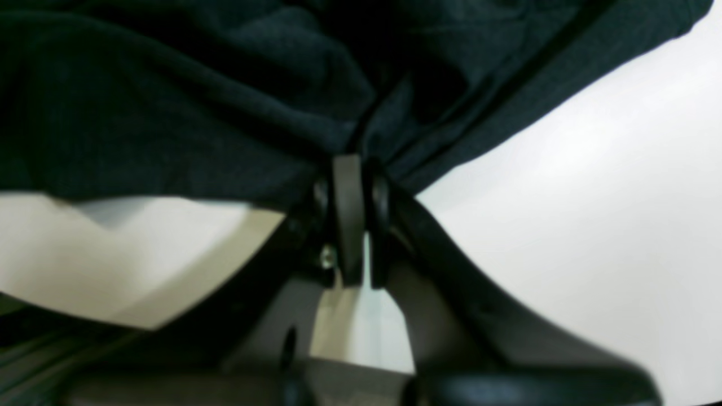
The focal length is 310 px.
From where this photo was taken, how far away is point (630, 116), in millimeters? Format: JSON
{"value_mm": 116}
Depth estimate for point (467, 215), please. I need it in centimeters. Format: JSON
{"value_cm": 11.8}
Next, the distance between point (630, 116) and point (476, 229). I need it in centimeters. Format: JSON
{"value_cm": 7.3}
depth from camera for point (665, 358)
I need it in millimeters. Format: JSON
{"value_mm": 118}
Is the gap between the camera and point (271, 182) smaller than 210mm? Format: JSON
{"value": true}
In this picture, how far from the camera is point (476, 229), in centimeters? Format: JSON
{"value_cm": 11.8}
